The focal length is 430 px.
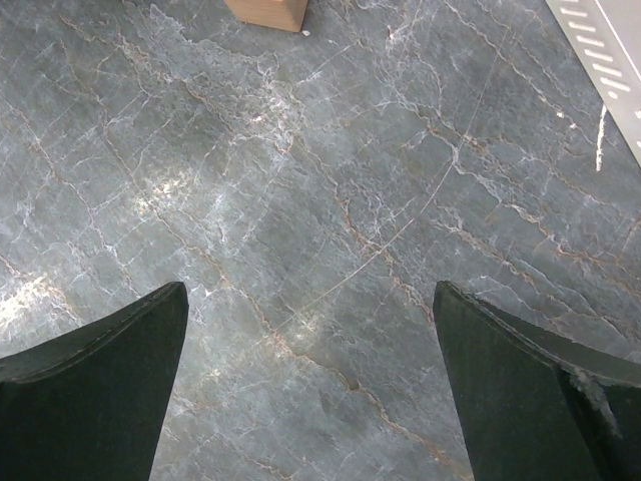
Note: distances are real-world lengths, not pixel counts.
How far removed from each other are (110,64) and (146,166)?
0.053m

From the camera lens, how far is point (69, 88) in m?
0.214

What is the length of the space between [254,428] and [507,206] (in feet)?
0.512

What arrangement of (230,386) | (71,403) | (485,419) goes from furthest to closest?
(230,386), (485,419), (71,403)

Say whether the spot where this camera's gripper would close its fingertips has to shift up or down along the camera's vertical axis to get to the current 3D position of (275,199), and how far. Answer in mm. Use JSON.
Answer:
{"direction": "up", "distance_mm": 36}

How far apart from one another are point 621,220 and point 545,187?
1.31 inches

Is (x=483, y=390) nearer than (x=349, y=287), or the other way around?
(x=483, y=390)

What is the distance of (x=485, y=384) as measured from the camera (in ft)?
0.346

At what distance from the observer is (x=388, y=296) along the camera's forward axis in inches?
7.72

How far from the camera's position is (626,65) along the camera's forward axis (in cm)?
15.5

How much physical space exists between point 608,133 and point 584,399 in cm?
15.2

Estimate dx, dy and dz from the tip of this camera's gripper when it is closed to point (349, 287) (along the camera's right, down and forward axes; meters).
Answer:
(0.017, 0.004, 0.049)

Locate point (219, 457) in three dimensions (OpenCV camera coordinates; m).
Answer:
(-0.050, 0.108, 0.213)

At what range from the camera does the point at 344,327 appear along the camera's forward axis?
0.200 metres

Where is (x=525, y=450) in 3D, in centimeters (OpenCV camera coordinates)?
(4.1, 4.2, 8.7)

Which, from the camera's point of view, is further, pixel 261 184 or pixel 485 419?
pixel 261 184

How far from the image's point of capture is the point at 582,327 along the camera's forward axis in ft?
0.606

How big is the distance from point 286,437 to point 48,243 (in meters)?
0.156

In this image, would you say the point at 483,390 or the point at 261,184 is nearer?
the point at 483,390

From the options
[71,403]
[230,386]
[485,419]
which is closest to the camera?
[71,403]

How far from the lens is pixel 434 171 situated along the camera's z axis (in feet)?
0.623

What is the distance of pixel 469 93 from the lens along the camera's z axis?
0.186m

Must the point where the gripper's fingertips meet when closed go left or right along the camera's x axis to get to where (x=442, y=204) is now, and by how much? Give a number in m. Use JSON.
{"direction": "right", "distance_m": 0.057}

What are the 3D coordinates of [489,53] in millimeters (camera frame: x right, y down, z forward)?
(72, -79, 184)

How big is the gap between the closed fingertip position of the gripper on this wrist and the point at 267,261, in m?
0.059

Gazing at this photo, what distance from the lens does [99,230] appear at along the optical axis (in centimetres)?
21.6

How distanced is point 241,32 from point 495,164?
129 millimetres
